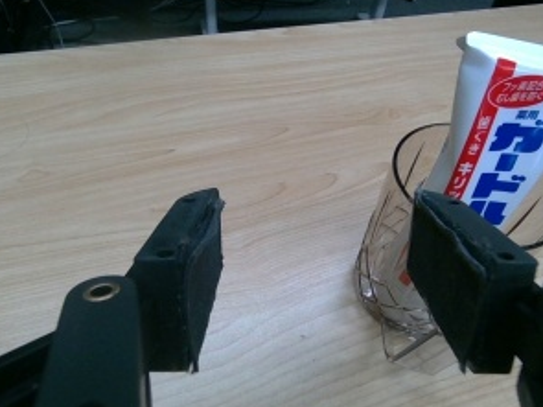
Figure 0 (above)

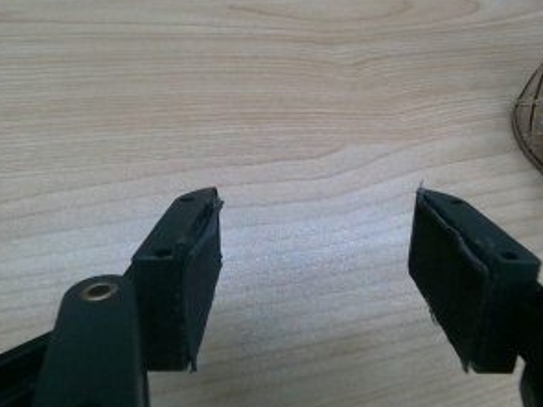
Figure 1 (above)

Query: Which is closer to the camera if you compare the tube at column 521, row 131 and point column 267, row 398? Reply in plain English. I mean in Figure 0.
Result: The tube at column 521, row 131 is closer to the camera.
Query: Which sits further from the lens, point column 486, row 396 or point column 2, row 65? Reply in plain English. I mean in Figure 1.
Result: That would be point column 2, row 65.
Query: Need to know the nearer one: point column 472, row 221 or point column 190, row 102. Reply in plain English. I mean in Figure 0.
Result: Closer: point column 472, row 221
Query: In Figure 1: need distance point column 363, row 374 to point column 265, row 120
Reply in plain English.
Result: Roughly 0.102 m.
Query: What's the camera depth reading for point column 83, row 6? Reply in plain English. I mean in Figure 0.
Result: Point column 83, row 6 sits about 1.675 m away.
